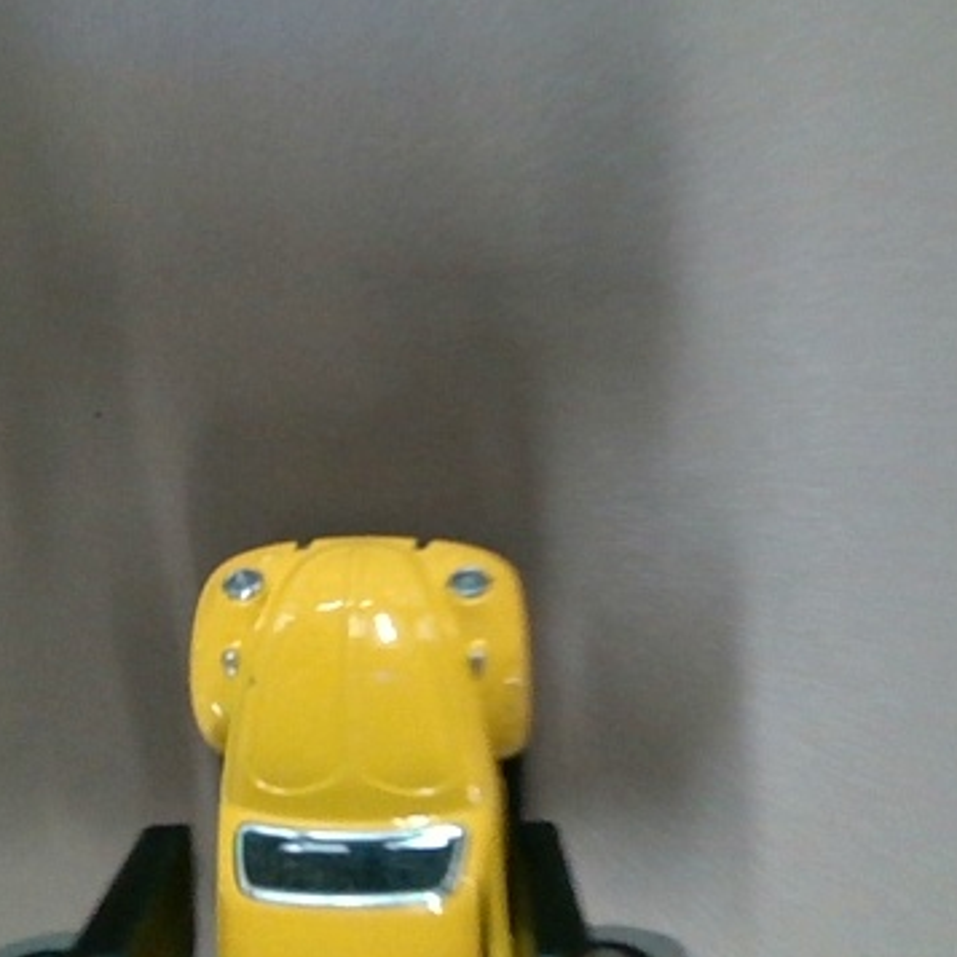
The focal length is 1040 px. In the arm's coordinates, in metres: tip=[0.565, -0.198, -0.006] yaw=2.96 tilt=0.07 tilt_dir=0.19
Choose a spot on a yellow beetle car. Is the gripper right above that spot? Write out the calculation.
Yellow beetle car: pixel (360, 786)
Where the gripper would land: (351, 869)
Offset right in the picture ≈ 0.005 m
Offset up in the picture ≈ 0.025 m
Picture right, in the arm's axes = (cos(yaw), sin(yaw)) = (cos(2.96), sin(2.96)) = (-0.984, 0.181)
Picture up, in the arm's axes = (-sin(yaw), cos(yaw)) = (-0.181, -0.984)
Move = offset right × picture right + offset up × picture up = 0.005 × (-0.984, 0.181) + 0.025 × (-0.181, -0.984) = (-0.009, -0.024) m
Goal = tip + move = (0.565, -0.198) + (-0.009, -0.024) = (0.556, -0.222) m
Length of the move = √((-0.009)² + (-0.024)²) = 0.026 m
Lined up (within 0.02 m)? 0.026 ≥ 0.02, so no
